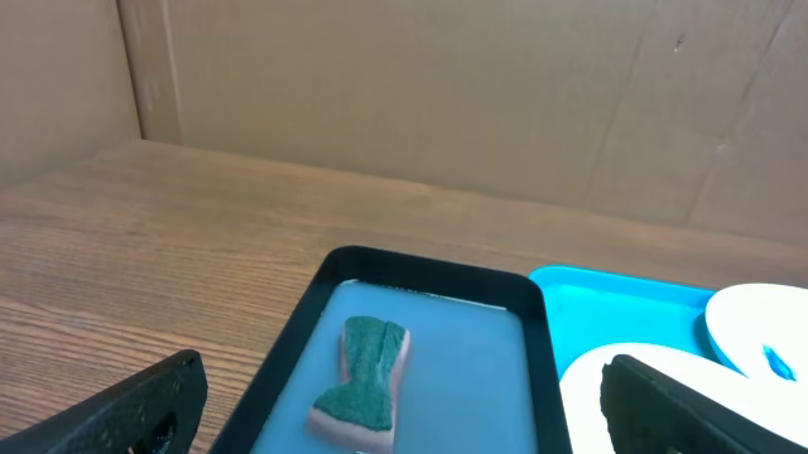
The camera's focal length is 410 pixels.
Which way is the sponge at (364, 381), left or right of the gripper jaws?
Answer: left
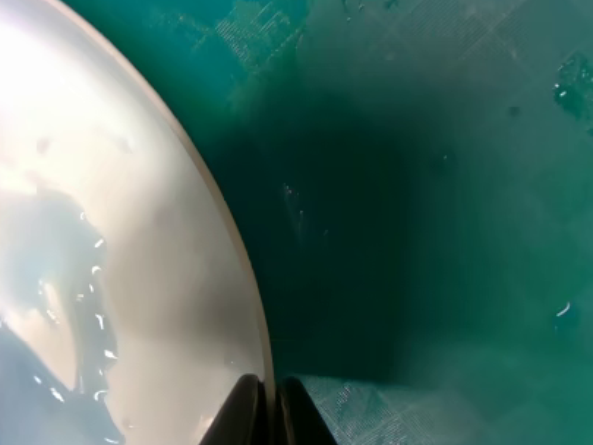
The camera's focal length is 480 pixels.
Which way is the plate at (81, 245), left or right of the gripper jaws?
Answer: left
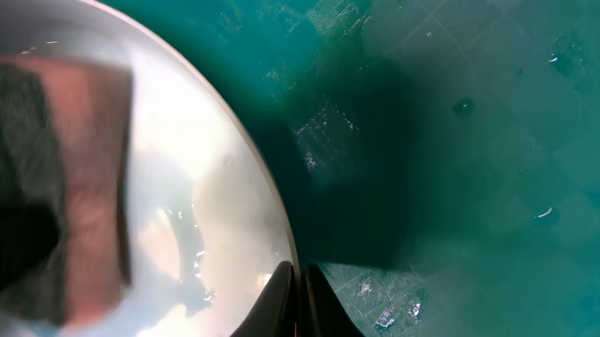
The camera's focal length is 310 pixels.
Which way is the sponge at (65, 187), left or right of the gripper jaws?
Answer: left
